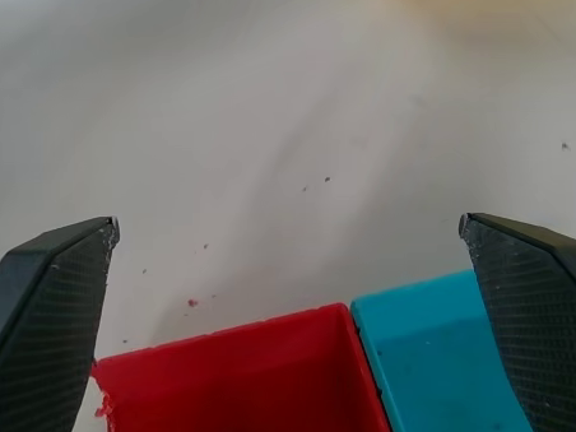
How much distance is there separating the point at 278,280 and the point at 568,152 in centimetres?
13.5

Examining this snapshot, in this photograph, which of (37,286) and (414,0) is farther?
(414,0)

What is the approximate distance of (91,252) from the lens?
0.09 m

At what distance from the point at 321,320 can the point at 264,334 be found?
0.02 metres

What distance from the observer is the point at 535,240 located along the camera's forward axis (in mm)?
80

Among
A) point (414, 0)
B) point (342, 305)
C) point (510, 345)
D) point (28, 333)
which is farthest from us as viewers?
point (414, 0)

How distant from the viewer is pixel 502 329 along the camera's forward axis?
9.1 centimetres

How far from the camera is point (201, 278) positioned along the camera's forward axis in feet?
0.60

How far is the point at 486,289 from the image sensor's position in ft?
0.32

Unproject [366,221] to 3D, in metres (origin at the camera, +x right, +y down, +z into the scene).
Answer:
(0.030, 0.002, 0.197)

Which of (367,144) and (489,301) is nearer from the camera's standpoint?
(489,301)

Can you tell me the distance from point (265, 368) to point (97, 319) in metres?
0.07

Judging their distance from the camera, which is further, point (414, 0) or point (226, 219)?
point (414, 0)

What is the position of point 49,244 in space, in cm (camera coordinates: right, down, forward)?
(-3.8, 0.4, 7.7)

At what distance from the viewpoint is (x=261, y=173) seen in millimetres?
212

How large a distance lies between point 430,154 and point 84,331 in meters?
0.17

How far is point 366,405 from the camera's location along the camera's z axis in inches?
4.86

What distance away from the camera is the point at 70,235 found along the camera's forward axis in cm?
8.4

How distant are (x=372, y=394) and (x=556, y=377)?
52mm

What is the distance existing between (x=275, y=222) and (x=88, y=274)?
4.56 inches

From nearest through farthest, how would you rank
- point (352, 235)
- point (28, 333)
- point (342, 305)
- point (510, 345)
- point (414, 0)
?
point (28, 333) → point (510, 345) → point (342, 305) → point (352, 235) → point (414, 0)

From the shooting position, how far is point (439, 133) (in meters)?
0.22

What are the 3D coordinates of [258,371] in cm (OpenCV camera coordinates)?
(-0.9, 4.6, 15.1)
